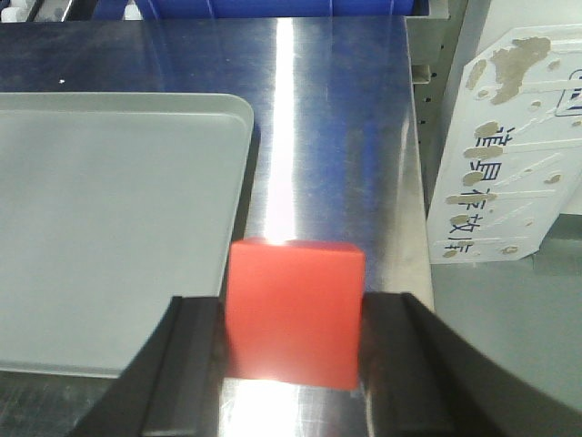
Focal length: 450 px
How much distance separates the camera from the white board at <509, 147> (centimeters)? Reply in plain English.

In camera coordinates, the white board at <509, 147> has a depth of 84.7 centimeters.

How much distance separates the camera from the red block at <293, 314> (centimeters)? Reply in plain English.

In camera coordinates, the red block at <293, 314> has a depth of 10.4 centimeters.

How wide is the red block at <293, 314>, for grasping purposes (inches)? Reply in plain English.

The red block at <293, 314> measures 1.2 inches across.

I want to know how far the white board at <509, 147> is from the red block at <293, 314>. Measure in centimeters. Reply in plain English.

The estimated distance from the red block at <293, 314> to the white board at <509, 147> is 85.8 centimeters.

